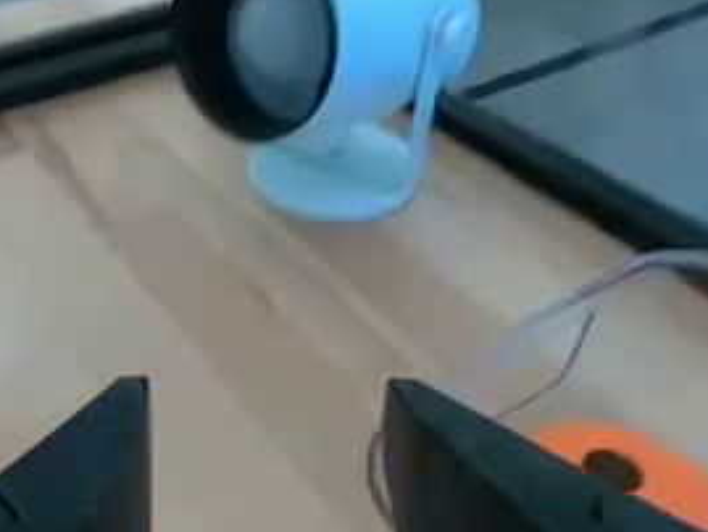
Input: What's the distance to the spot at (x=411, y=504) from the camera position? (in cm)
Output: 9.9 cm
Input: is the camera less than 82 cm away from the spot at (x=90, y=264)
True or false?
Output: true
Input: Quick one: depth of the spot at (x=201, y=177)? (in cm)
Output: 52.7 cm
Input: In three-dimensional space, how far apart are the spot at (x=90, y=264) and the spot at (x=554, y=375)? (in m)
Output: 0.242 m
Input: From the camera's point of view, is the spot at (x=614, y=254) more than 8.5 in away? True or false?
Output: true
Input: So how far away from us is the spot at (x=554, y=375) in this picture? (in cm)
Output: 41.8 cm
